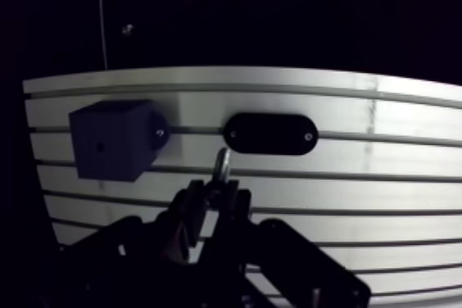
- length of the black oval holder plate: 10.5 cm
- object width the black oval holder plate: 4.4 cm
- lens-to-black oval holder plate distance: 34.3 cm
- the black oval holder plate @ (272, 133)–the dark blue block @ (119, 130) distance: 16.3 cm
